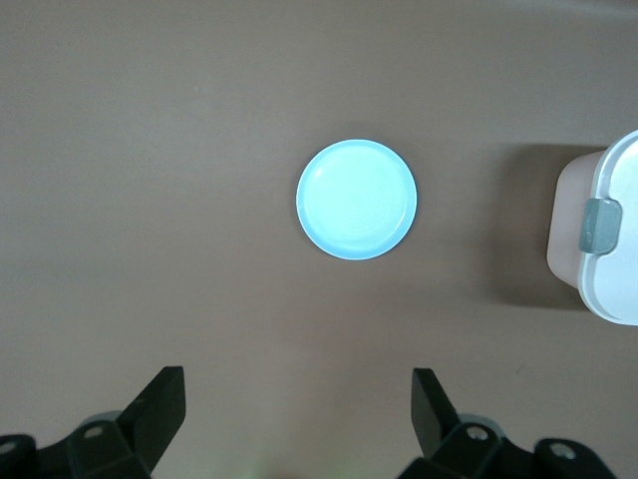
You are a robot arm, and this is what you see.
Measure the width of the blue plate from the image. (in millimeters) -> 186 mm
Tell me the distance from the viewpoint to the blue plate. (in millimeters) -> Close to 604 mm.
